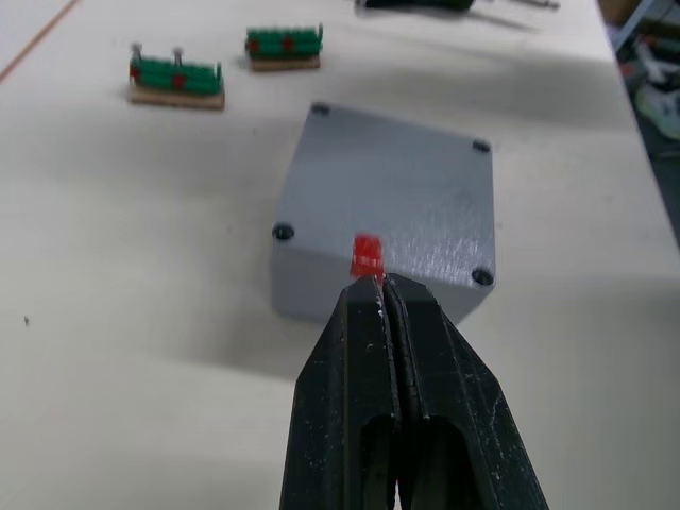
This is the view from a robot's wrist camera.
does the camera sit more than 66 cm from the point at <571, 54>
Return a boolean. False
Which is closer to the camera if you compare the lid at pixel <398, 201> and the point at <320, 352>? The point at <320, 352> sits closer.
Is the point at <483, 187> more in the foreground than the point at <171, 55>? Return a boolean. True
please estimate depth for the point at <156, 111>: About 22.6 cm from the camera.
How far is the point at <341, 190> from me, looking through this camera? 14.5 cm or so.
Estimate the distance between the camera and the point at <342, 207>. Roughly 14.2 cm from the viewpoint.
